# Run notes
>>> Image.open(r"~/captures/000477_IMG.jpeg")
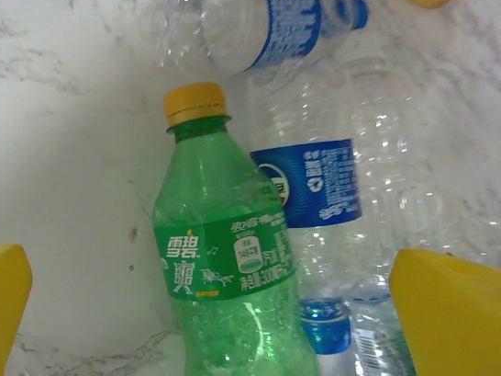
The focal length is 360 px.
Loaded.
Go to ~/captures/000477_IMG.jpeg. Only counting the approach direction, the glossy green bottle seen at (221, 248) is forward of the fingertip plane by 0.037 m.
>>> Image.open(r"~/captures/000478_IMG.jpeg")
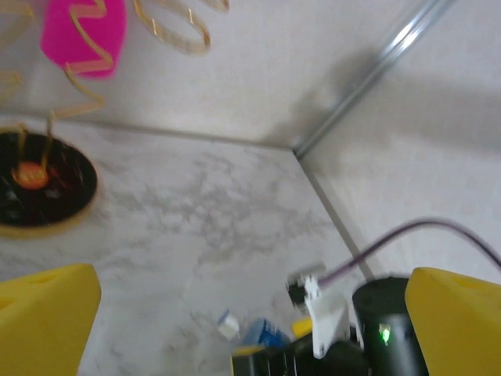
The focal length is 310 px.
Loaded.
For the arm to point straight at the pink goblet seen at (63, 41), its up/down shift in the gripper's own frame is 0.048 m up.
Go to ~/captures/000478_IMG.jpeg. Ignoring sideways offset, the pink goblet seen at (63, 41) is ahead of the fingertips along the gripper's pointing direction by 0.286 m.
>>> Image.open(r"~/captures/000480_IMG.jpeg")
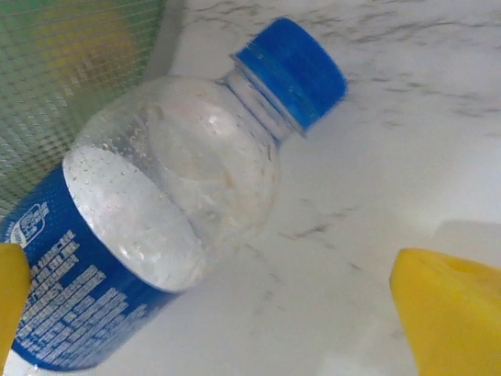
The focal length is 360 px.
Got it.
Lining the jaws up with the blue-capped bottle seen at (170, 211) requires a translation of 0.010 m left and 0.014 m up.
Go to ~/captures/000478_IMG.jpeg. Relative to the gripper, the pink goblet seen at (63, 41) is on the left.
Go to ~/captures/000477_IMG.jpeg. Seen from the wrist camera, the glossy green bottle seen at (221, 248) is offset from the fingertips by 0.004 m right.
